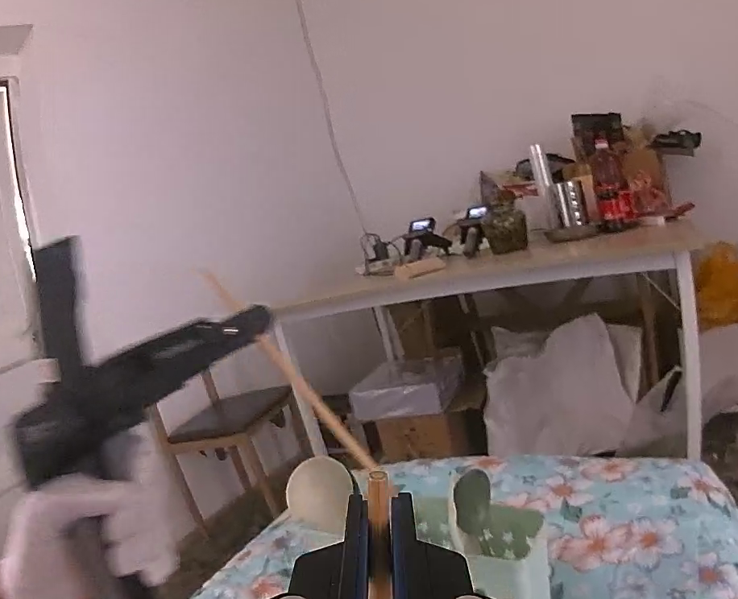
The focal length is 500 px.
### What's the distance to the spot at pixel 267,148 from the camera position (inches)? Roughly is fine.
91 inches

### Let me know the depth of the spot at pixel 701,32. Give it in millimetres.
1526 millimetres

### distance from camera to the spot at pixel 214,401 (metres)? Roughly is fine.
1.79 metres

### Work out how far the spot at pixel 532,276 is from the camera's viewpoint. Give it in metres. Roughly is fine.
0.99 metres

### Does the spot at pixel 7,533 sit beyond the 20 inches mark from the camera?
yep

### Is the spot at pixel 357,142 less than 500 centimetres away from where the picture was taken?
yep

